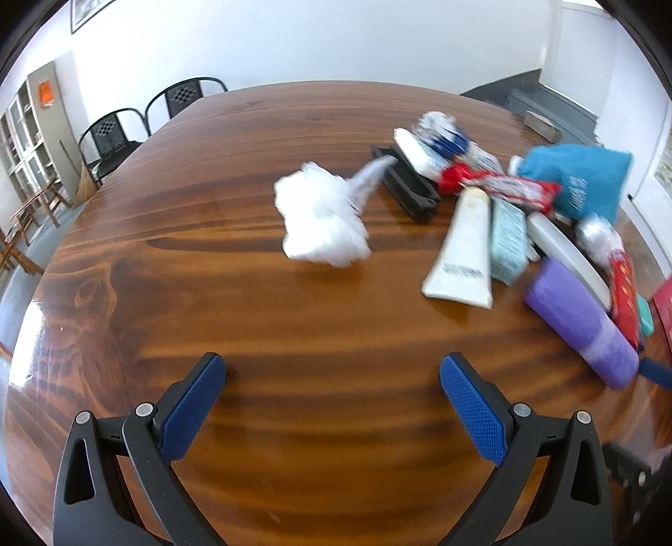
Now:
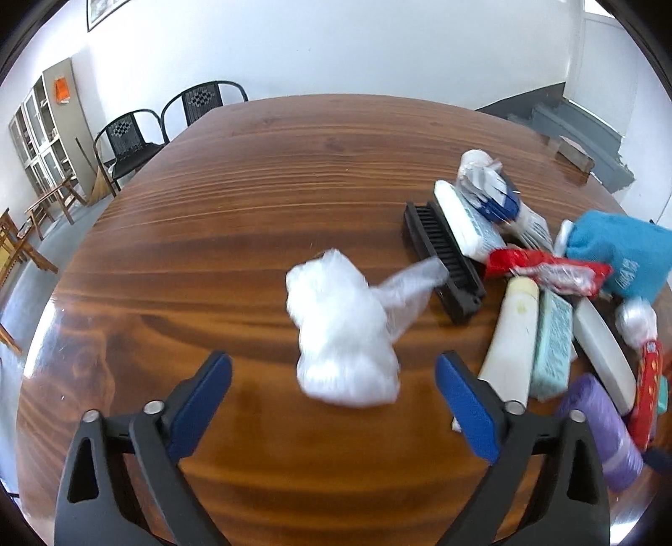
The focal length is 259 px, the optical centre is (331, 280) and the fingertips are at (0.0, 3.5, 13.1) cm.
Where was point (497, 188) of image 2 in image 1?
[446, 128]
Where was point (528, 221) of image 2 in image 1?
[477, 155]
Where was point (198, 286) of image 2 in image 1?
[197, 212]
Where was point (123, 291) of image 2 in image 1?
[127, 230]
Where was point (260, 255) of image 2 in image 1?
[249, 188]
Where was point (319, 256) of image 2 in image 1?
[300, 168]
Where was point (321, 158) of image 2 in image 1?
[298, 125]
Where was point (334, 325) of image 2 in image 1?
[313, 202]
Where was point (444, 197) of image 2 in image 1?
[401, 139]
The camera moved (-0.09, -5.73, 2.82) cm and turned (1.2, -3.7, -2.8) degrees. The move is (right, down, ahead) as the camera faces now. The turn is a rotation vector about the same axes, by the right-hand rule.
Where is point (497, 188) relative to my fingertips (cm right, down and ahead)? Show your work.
Same point in image 1: (446, 128)
Lens distortion: too large to triangulate
Depth by eye ≈ 14.8 cm
Right of the camera ≈ 11.9 cm
Down from the camera ≈ -6.6 cm
From the fingertips = (right, down, depth) - fingertips = (11.9, -6.6, 14.8) - (0.0, 3.5, 13.1) = (11.9, -10.1, 1.7) cm
Would closing now pinch that exact spot? no
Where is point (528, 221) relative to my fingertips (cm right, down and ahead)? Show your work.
Same point in image 1: (477, 155)
Lens distortion: too large to triangulate
Depth by eye ≈ 16.0 cm
Right of the camera ≈ 15.9 cm
Down from the camera ≈ -4.8 cm
From the fingertips = (right, down, depth) - fingertips = (15.9, -4.8, 16.0) - (0.0, 3.5, 13.1) = (15.9, -8.3, 2.9) cm
Would closing now pinch that exact spot? no
